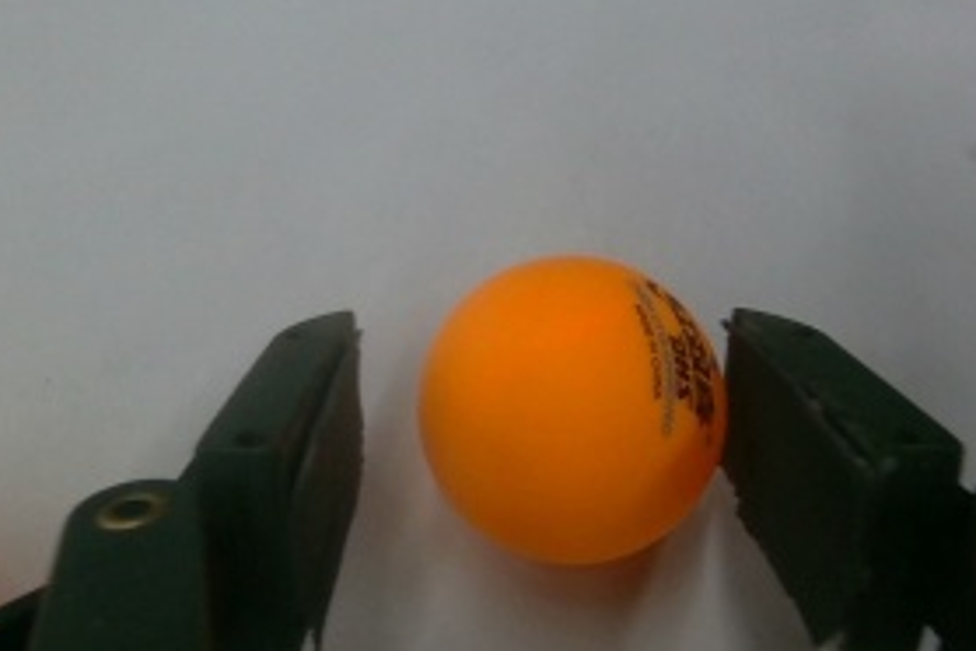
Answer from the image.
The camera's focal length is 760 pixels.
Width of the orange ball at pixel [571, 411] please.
3.3 centimeters, roughly.
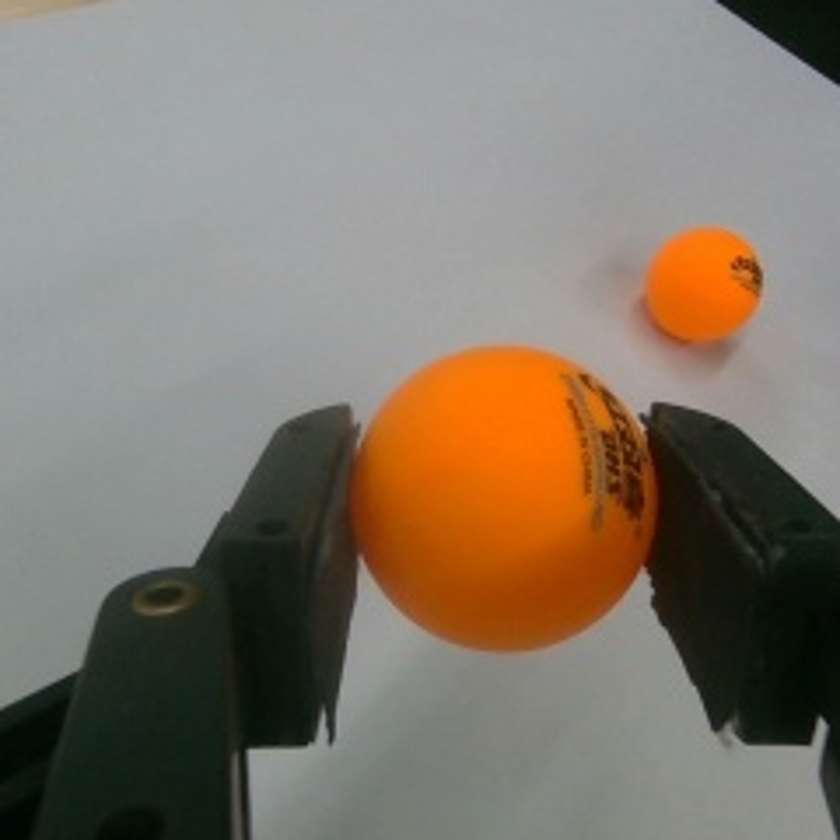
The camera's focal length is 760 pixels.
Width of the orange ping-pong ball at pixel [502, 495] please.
3.3 centimeters, roughly.
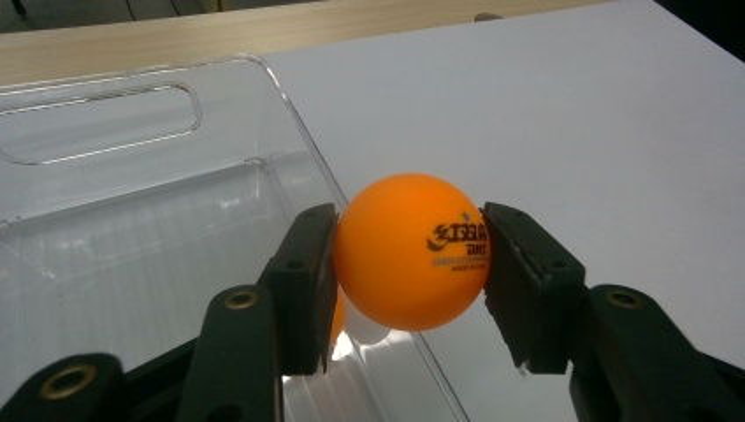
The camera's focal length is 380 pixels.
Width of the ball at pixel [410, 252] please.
3.2 centimeters, roughly.
